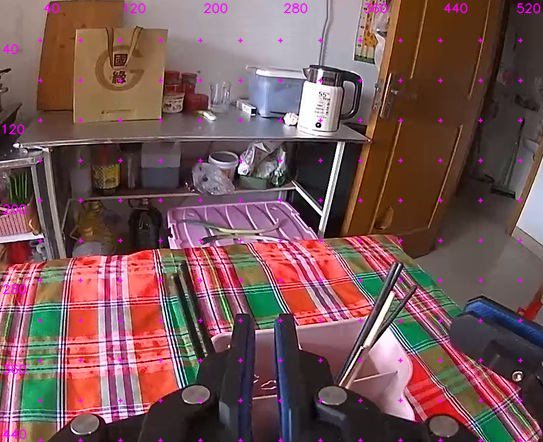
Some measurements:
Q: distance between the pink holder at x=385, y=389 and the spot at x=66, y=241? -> Approx. 1261 millimetres
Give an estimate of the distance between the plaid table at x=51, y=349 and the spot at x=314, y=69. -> Approx. 1120 millimetres
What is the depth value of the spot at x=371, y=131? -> Approx. 1321 millimetres
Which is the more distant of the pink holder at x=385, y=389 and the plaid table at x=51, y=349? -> The plaid table
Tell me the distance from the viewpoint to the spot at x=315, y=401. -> Approx. 77 millimetres
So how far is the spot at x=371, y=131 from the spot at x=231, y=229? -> Approx. 655 millimetres
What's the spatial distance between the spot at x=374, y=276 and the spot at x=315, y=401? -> Approx. 527 millimetres
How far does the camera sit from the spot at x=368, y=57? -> Approx. 1634 millimetres
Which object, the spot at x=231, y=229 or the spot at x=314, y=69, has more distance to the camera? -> The spot at x=231, y=229
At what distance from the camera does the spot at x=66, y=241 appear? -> Approx. 1185 millimetres
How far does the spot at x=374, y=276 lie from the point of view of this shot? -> Approx. 577 millimetres
